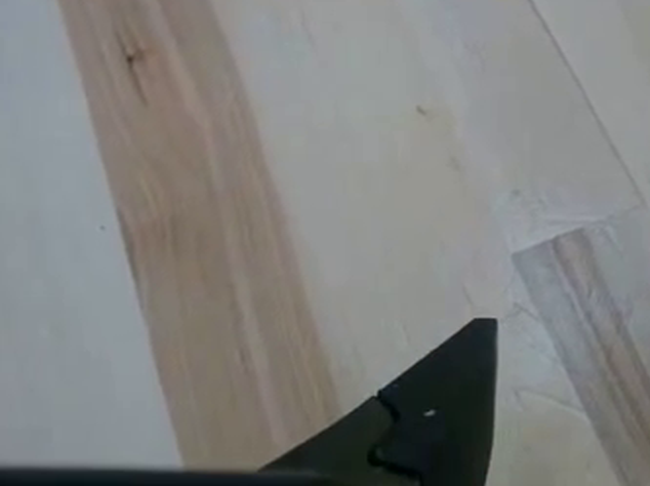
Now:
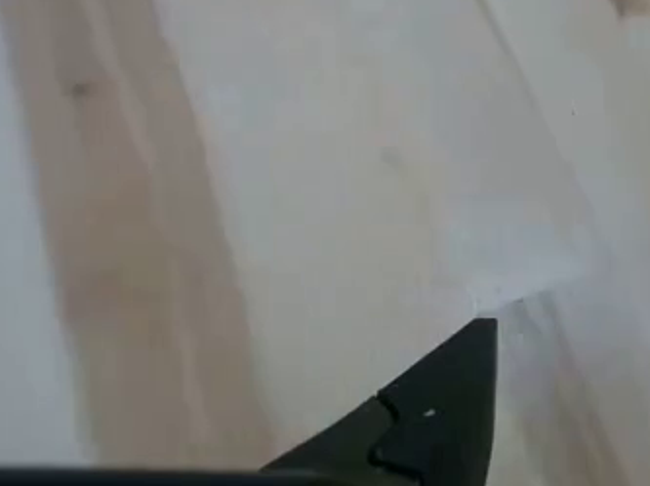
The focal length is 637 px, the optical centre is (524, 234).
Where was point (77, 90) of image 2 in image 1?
[131, 57]
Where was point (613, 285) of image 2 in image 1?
[649, 224]
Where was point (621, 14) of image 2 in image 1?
out of view
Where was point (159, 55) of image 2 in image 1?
[205, 25]
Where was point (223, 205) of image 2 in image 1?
[272, 160]
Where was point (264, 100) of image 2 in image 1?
[305, 62]
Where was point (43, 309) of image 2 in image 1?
[114, 259]
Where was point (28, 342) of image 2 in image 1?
[102, 289]
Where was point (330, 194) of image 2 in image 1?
[372, 146]
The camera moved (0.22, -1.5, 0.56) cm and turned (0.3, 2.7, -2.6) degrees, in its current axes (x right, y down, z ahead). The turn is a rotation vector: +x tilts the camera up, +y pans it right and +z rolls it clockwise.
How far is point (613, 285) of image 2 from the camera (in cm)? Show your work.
Match in image 1: (649, 224)
Lens distortion: small
Without the rotation = (649, 224) rotated by (-0.3, -2.7, 2.6) degrees = (618, 232)
Parallax in y = 232 - 285 = -53 px
Pixels from centre = 232 - 234 = -2 px
Depth = (focal length × move down - pixels from centre × move ahead) / parallax = (637 × (-1.5) - (-2) × 0.56) / (-53) = (-955.5 - (-1.12)) / (-53) = -954.38 / (-53) = 18.0 cm
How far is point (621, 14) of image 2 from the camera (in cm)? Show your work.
Match in image 1: out of view, so can't triangulate
Depth ≈ 22.1 cm
